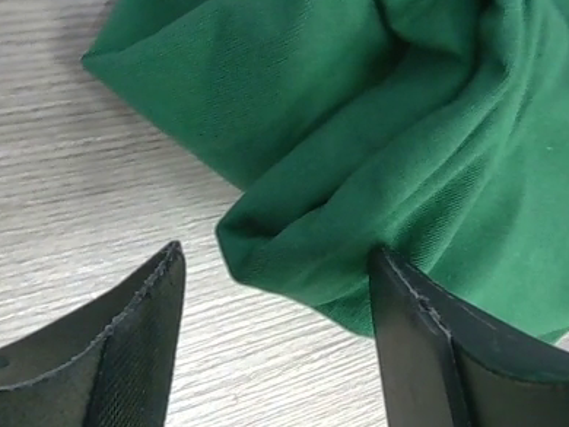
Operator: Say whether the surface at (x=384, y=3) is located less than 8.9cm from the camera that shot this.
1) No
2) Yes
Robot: 1
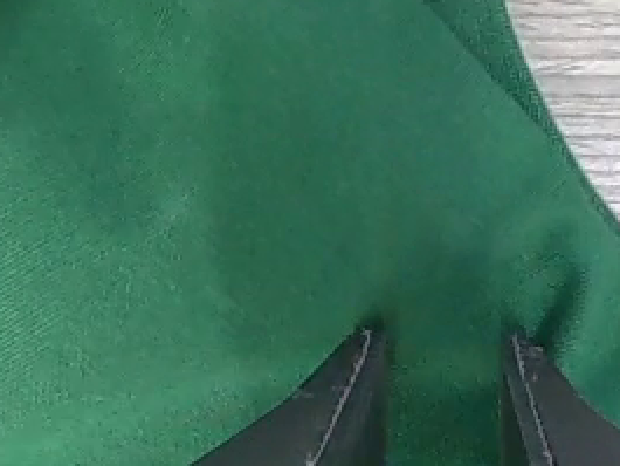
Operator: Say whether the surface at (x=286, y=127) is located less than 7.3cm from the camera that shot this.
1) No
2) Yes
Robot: 1
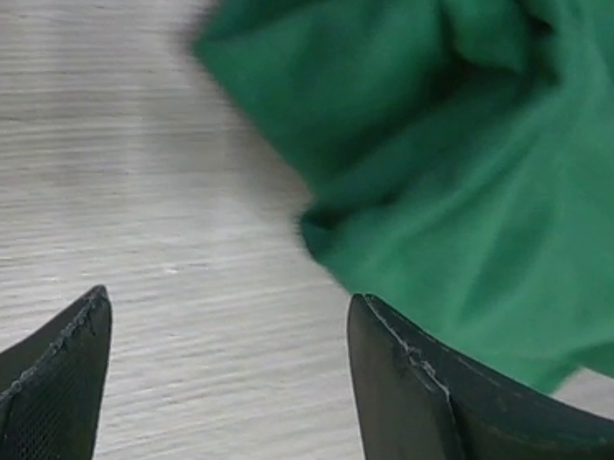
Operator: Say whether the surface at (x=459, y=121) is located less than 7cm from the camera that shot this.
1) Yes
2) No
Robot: 2
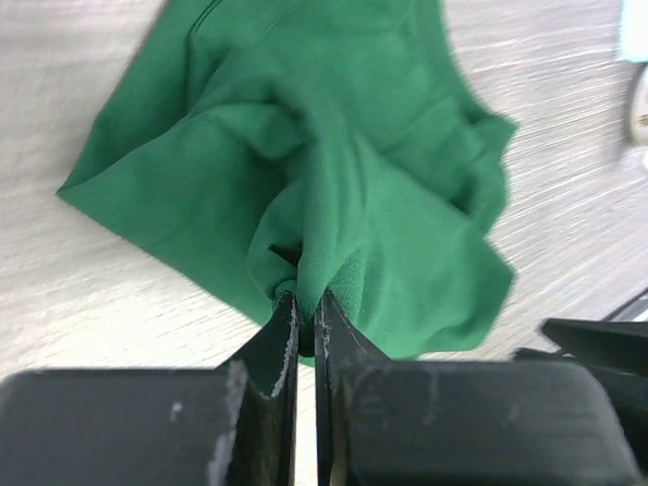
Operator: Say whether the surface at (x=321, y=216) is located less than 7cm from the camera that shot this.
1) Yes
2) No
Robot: 2
